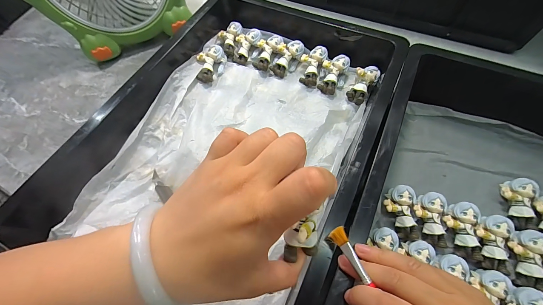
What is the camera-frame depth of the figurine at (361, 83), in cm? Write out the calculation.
Edges: (374, 66), (355, 104)
Real span parallel to the image plane ≈ 6.2 cm
Span in the image = sqrt((374 - 355)^2 + (104 - 66)^2) = 42 px
Focal length ≈ 240 px
Depth = focal length * real span / span in the image = 240 * 6.2 / 42 = 35.4 cm
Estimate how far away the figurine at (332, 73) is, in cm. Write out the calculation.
Edges: (342, 54), (321, 92)
Real span parallel to the image plane ≈ 6.5 cm
Span in the image = sqrt((342 - 321)^2 + (92 - 54)^2) = 43 px
Depth = focal length * real span / span in the image = 240 * 6.5 / 43 = 36.3 cm
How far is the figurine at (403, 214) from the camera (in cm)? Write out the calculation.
Edges: (399, 185), (403, 240)
Real span parallel to the image plane ≈ 6.8 cm
Span in the image = sqrt((403 - 399)^2 + (240 - 185)^2) = 55 px
Depth = focal length * real span / span in the image = 240 * 6.8 / 55 = 29.7 cm
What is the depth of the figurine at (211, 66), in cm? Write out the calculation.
Edges: (211, 45), (211, 82)
Real span parallel to the image plane ≈ 5.9 cm
Span in the image = 82 - 45 = 37 px
Depth = focal length * real span / span in the image = 240 * 5.9 / 37 = 38.3 cm
